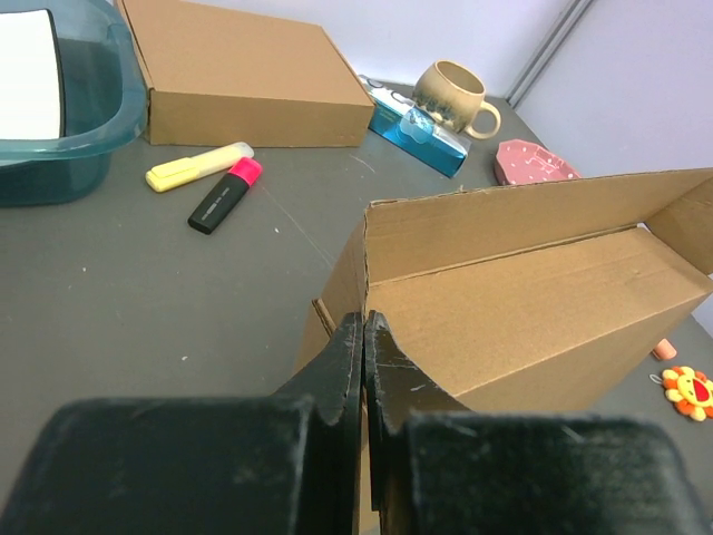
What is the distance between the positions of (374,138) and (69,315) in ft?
1.412

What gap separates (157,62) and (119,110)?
12.0 cm

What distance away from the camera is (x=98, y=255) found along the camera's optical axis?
34.6cm

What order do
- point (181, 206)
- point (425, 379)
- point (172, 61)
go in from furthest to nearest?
1. point (172, 61)
2. point (181, 206)
3. point (425, 379)

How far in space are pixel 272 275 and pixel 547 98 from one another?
0.740 m

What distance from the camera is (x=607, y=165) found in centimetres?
77.9

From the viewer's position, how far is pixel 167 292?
0.350 metres

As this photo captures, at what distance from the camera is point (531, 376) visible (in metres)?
0.197

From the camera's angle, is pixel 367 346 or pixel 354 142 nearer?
pixel 367 346

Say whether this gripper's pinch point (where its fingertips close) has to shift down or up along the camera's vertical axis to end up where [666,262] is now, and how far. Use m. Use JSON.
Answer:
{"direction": "up", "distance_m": 0.023}

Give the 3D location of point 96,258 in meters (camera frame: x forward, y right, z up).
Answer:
(0.344, -0.212, 0.008)

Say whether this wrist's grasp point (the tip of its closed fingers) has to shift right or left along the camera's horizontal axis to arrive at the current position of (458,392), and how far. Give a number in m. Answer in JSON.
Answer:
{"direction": "right", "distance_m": 0.036}

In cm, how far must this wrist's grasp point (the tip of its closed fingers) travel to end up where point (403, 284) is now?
5.2

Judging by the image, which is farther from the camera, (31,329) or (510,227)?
(31,329)

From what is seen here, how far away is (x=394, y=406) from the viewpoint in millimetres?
74

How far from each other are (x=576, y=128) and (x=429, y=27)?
1.126 ft

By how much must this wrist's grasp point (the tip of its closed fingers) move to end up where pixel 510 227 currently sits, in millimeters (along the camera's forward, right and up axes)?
(57, 70, 38)

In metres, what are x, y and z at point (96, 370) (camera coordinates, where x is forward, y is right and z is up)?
(0.295, -0.182, -0.070)

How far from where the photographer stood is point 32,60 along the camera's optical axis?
377mm

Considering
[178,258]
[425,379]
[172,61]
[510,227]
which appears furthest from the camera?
[172,61]

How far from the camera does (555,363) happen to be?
0.668ft

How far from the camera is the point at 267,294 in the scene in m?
0.385

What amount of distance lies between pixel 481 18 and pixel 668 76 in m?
0.313

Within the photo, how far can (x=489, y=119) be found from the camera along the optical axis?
761mm

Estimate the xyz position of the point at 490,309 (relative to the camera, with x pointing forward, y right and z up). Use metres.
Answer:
(0.203, 0.060, -0.019)

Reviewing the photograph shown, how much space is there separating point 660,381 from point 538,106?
59.7 centimetres

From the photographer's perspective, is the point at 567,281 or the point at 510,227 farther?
the point at 567,281
